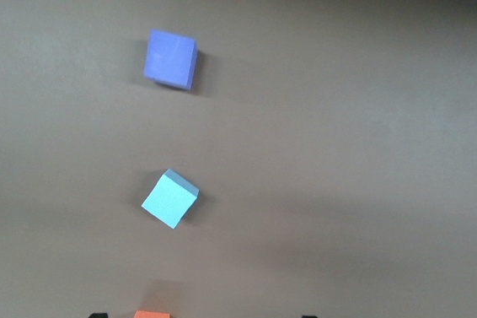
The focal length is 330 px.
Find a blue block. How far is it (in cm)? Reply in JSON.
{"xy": [172, 52], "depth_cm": 43.5}
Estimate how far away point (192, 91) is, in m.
0.506
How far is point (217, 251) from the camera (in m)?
0.568
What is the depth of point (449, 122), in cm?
53.2
